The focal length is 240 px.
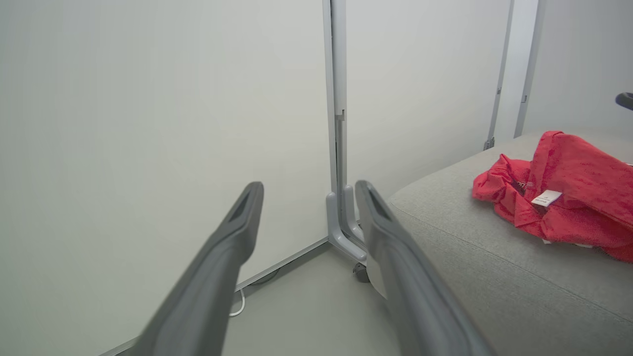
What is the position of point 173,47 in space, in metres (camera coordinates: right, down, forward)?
(-0.274, -0.236, 0.454)

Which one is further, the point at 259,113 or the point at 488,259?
the point at 259,113

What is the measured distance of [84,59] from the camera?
0.384m

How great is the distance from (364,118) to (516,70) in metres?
1.123

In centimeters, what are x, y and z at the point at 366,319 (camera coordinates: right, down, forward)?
(13.1, 39.6, 63.0)

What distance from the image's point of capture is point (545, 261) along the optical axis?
1.043ft

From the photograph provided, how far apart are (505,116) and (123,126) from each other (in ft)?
5.848

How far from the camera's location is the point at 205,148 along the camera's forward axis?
537mm

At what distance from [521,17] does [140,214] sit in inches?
70.88

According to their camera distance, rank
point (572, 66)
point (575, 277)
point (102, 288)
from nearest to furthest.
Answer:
point (575, 277), point (102, 288), point (572, 66)

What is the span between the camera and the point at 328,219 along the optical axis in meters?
0.825

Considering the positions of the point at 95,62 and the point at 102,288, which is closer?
the point at 95,62

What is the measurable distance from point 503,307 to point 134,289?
69.9cm

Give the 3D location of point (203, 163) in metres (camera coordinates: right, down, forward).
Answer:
(-0.254, -0.014, 0.541)

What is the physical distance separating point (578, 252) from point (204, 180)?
0.666 m

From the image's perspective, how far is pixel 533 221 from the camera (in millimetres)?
340

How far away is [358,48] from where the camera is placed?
0.710 meters

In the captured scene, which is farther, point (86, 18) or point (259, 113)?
point (259, 113)

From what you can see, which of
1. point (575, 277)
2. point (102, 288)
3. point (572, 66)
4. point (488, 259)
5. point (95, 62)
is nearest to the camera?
point (575, 277)

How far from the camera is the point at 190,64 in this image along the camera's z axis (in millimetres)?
478

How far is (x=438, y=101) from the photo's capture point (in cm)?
102.8

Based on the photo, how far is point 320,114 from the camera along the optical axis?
695mm

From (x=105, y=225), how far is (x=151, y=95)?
27.1 cm
